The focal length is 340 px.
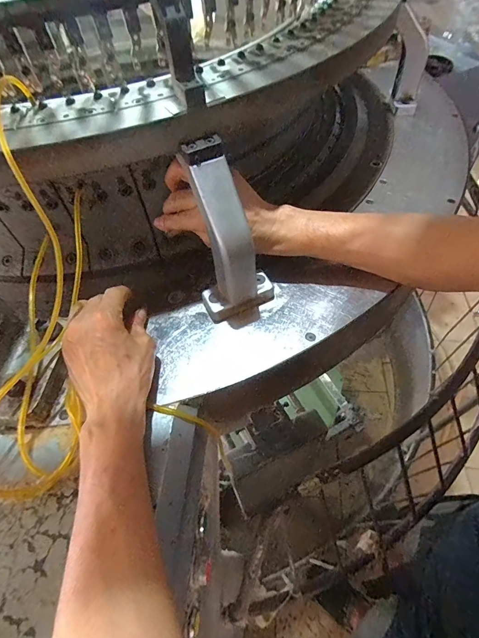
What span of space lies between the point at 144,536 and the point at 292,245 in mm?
305

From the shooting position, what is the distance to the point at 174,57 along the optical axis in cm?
27.3

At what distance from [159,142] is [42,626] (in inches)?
15.30

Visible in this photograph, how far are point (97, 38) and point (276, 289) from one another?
0.966ft

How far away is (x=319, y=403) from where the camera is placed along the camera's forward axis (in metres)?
1.272

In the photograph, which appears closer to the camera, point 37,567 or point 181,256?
point 37,567

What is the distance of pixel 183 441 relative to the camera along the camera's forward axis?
1.070ft

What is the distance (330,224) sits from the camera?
37.6cm

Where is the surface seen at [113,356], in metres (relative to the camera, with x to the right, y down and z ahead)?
(-0.112, 0.033, 0.302)

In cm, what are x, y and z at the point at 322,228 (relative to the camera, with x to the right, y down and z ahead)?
(9.1, -10.0, 37.5)

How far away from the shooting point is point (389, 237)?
1.208ft

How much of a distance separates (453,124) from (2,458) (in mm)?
822

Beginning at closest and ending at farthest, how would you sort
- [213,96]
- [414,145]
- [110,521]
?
1. [110,521]
2. [213,96]
3. [414,145]

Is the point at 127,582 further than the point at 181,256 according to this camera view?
No

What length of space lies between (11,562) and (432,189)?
64.8cm

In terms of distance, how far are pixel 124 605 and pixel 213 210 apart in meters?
0.297

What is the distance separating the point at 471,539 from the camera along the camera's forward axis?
0.380 m

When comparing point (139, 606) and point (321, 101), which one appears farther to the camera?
point (321, 101)

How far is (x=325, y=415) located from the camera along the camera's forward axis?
4.097 feet

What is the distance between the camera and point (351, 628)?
3.535 feet

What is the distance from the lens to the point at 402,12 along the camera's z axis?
518 millimetres

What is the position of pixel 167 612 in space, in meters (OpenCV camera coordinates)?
(-0.047, 0.192, 0.223)

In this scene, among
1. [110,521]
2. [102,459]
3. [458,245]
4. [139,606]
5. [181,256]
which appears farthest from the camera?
[181,256]
